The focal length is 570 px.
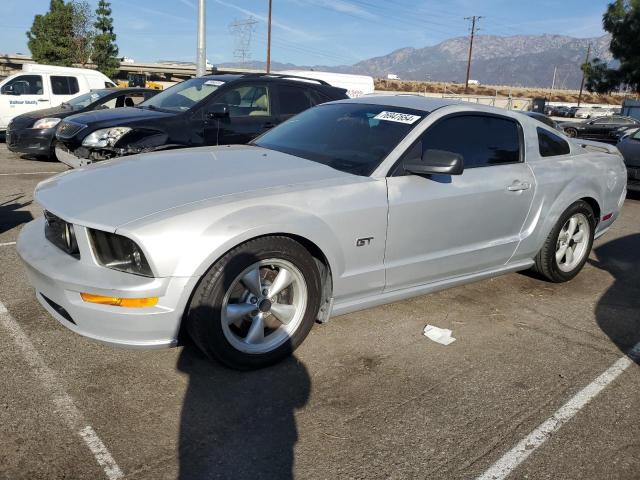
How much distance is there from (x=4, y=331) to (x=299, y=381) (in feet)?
6.31

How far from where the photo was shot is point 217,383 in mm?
3098

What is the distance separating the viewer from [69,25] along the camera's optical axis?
142 ft

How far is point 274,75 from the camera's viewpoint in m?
8.43

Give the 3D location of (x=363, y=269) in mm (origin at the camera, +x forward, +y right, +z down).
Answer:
(3508, 270, 183)

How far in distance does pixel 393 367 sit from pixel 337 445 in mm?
872

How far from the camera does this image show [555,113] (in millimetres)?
63625

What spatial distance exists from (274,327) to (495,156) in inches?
86.0

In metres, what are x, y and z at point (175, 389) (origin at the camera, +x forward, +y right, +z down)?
(3.02, -0.77, 0.80)

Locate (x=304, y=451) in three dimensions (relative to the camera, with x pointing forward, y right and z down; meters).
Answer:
(2.58, -0.07, 0.96)

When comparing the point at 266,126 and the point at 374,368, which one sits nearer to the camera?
the point at 374,368

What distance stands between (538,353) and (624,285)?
2.07m

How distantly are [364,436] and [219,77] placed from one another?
250 inches

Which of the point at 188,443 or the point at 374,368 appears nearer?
the point at 188,443

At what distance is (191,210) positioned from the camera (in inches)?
113

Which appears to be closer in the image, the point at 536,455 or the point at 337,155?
the point at 536,455

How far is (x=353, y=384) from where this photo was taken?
3172mm

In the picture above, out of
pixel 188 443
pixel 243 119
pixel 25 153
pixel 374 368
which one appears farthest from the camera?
pixel 25 153

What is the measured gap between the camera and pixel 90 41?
148ft

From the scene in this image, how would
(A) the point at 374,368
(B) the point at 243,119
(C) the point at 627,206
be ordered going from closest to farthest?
(A) the point at 374,368
(B) the point at 243,119
(C) the point at 627,206

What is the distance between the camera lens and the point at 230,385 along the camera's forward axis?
3084mm

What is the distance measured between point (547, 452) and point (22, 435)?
2.43 meters

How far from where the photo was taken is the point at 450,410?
9.77 ft
